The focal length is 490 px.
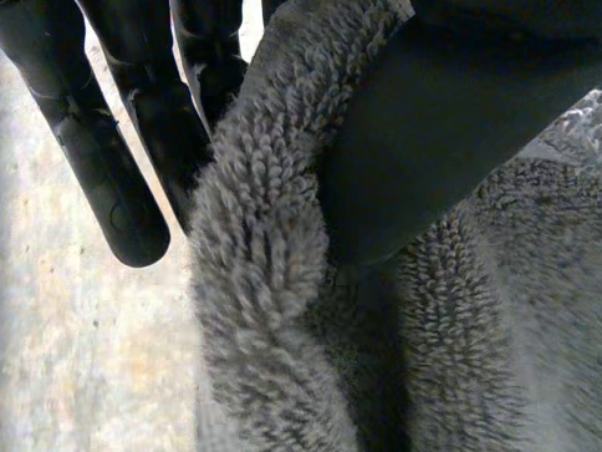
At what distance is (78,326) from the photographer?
0.57m

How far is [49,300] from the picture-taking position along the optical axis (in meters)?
0.58

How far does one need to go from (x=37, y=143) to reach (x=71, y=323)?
0.818 feet

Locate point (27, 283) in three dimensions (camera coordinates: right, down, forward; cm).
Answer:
(-34.2, 7.2, 59.2)

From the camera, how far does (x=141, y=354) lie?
56.5 cm

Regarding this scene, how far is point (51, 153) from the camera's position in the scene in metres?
0.64

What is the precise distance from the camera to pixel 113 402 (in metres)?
0.55

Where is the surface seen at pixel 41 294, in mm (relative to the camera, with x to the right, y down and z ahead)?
(-322, 85, 587)

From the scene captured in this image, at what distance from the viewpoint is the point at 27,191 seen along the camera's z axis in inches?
24.62

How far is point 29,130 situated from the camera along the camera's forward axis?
64.9 centimetres

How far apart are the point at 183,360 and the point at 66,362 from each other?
0.469 ft

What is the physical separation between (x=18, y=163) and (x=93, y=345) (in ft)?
0.88

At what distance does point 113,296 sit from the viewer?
585mm

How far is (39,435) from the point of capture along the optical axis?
54.1 centimetres

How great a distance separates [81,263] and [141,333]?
0.12m

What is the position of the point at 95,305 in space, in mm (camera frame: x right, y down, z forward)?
(-252, 98, 582)
